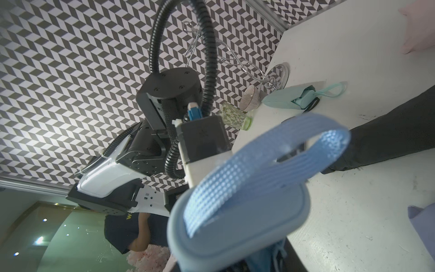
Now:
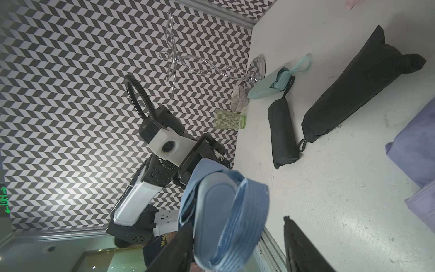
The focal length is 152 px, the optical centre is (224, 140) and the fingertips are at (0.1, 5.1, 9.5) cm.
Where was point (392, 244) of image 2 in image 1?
out of view
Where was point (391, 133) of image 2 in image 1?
[417, 197]
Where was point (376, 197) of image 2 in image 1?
[382, 256]
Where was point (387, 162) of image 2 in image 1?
[405, 225]
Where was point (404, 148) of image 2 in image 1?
[434, 221]
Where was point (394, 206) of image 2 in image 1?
[399, 271]
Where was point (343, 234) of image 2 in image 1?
out of view
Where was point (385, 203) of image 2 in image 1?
[391, 265]
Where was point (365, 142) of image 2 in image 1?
[384, 195]
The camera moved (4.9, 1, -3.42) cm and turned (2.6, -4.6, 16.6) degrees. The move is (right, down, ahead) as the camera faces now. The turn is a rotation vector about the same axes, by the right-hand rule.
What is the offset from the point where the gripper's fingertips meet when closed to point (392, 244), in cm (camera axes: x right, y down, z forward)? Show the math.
Match in image 1: out of view, so can't triangulate
Estimated depth ~ 19.6 cm
Right of the camera ~ 21.7 cm
Down from the camera ~ 12.6 cm
From the fingertips = (right, down, depth) - fingertips = (21.7, 12.6, 19.6) - (0.1, 5.1, 9.5) = (21.6, 7.5, 10.1) cm
Between the fingers? no
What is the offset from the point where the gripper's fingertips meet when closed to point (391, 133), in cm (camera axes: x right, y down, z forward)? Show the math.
Match in image 1: (417, 197)
Lens distortion: small
Without the rotation = (417, 197) rotated by (-2.6, 4.6, -16.6) degrees = (466, 145)
Shift in x = 466 - 391 = 75 px
Pixels from centre = 466 - 224 = 242 px
Depth = (focal length * move right - pixels from centre * move ahead) / shift = (152 * 4.9 - 242 * (-3.42)) / 75 = (744.8 - (-827.64)) / 75 = 1572.44 / 75 = 21.0 cm
Right of the camera = (x - centre x) * depth / focal length = (391 - 224) * 21.0 / 152 = 23.1 cm
Down from the camera = (y - centre y) * depth / focal length = (133 - 140) * 21.0 / 152 = -1.0 cm
From the fingertips = (right, down, depth) - fingertips = (23.1, -1.0, 21.0) - (0.1, 5.1, 9.5) = (23.0, -6.1, 11.5) cm
Between the fingers? no
